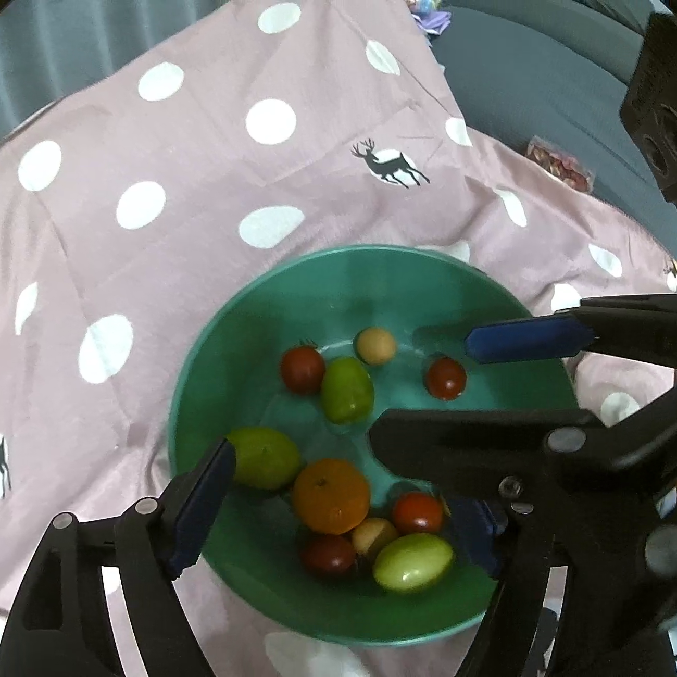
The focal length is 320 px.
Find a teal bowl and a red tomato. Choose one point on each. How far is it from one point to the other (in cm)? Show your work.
Teal bowl: at (426, 297), depth: about 19.8 cm
Red tomato: at (302, 365), depth: about 20.2 cm
Offset across the image: about 9.1 cm
Depth offset = 20.2 - 19.8 = 0.4 cm
Straight-line distance = sqrt(offset across the image^2 + depth offset^2) = sqrt(9.1^2 + 0.4^2) = 9.1 cm
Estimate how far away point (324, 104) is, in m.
0.334
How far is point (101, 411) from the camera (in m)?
0.206
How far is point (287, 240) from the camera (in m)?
0.270
